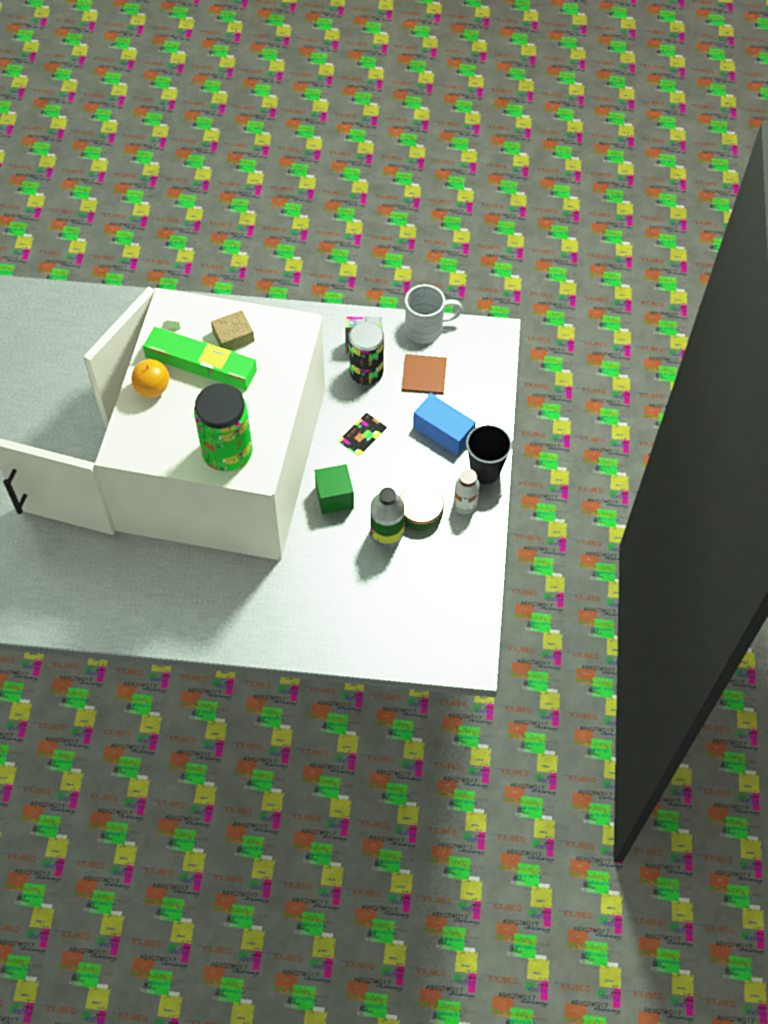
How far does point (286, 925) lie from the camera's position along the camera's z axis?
120.89 inches

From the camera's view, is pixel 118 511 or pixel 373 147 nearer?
pixel 118 511

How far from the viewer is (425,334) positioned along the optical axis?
2700 mm

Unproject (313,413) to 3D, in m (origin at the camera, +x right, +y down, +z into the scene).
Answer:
(-0.130, -0.182, 2.568)

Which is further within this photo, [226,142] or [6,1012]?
[226,142]

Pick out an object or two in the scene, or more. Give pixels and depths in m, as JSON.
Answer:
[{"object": "block", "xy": [443, 423], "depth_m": 2.575}, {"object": "can", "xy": [366, 353], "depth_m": 2.580}]

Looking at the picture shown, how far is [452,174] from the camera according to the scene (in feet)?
13.625

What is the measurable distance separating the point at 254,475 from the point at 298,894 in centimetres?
121.3

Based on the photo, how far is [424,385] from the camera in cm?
266.8

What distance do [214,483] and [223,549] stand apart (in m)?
0.229

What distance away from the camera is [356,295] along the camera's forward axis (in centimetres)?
392.7

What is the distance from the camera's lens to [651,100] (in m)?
4.310

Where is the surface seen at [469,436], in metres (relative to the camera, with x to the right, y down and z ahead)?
(0.154, -0.136, 2.508)

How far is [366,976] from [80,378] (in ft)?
4.657

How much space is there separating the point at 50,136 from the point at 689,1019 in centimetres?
303.8

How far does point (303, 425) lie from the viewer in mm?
2474

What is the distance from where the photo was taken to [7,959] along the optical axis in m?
3.029

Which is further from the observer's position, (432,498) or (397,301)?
(397,301)
